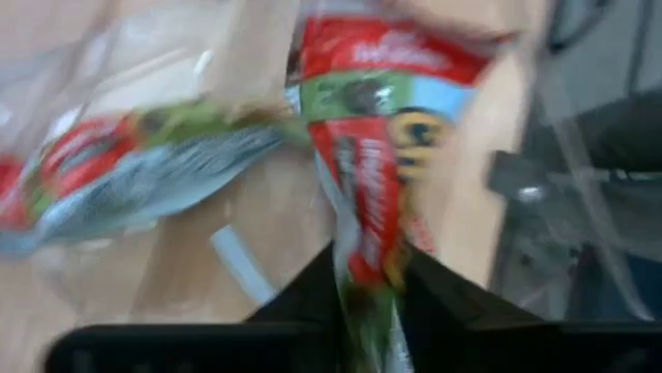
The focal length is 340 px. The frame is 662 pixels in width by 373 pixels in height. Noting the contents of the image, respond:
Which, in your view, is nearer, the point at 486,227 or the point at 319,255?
the point at 319,255

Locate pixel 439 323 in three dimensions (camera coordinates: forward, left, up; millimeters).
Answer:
(66, -21, -26)

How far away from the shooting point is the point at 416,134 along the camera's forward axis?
0.08 metres

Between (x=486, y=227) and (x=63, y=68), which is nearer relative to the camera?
(x=63, y=68)

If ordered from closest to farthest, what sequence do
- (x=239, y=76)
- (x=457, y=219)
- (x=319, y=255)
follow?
(x=319, y=255) → (x=239, y=76) → (x=457, y=219)

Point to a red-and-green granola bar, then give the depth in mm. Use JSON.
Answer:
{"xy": [373, 197], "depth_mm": 74}

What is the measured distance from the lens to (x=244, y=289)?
0.478ft

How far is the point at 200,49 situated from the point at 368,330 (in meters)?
0.12

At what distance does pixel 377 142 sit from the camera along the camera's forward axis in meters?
0.07

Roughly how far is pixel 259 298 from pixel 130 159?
0.254 feet

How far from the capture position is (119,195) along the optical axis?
114mm

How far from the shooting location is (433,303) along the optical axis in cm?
6.8

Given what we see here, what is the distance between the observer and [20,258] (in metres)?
0.11

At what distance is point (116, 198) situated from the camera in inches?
4.51

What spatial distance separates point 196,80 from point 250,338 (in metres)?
0.13

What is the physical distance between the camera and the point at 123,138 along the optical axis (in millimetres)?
114

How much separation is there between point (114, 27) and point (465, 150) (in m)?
0.18

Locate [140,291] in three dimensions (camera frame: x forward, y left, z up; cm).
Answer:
(12.9, 7.5, -4.0)
